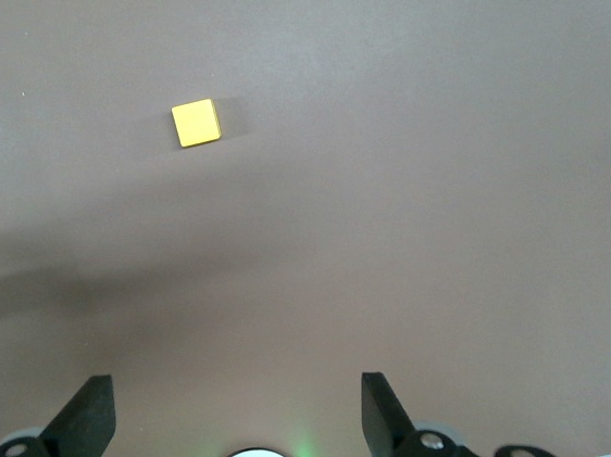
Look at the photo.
Query: What's the along-axis gap between the gripper tips and the block located at 196,122?
A) 185 cm
B) 85 cm
C) 402 cm
D) 39 cm
Result: D) 39 cm
Query: Along the gripper frame's vertical axis, how far is the block located at 196,122 from where the gripper points?
A) 15 cm up
B) 15 cm down
Result: A) 15 cm up
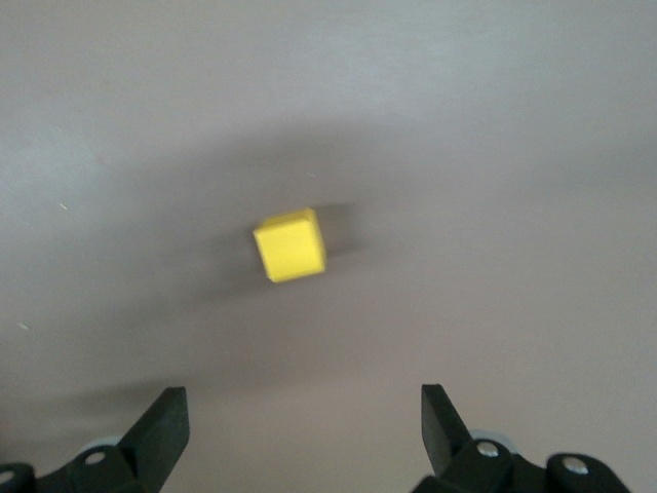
Query: What's the along-axis gap between the gripper tips and the block located at 288,238?
A) 29 cm
B) 20 cm
Result: B) 20 cm
Query: Along the gripper frame's vertical axis, how far is the block located at 288,238 from where the gripper points?
A) 5 cm down
B) 5 cm up
Result: B) 5 cm up
